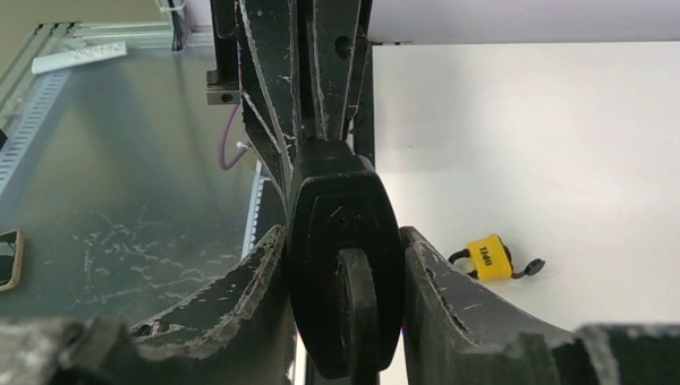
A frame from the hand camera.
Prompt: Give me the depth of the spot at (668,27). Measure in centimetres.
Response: 84.8 cm

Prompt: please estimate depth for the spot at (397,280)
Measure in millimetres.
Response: 122 mm

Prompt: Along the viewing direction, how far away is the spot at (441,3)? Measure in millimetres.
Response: 824 mm

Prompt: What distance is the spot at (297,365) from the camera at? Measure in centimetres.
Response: 48.7 cm

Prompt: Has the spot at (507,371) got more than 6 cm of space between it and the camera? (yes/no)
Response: no

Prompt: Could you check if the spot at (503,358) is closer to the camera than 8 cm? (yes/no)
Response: yes

